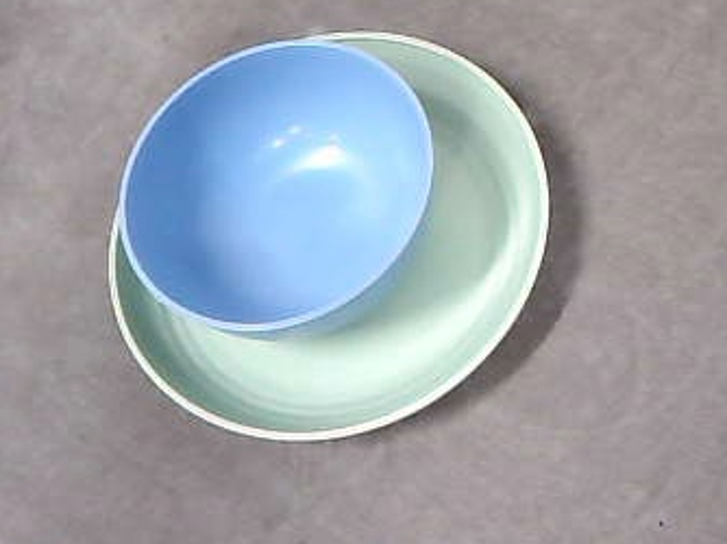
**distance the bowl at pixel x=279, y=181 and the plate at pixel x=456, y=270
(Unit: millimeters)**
97

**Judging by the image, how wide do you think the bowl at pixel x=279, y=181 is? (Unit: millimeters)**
125

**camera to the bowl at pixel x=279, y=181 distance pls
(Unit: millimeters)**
460

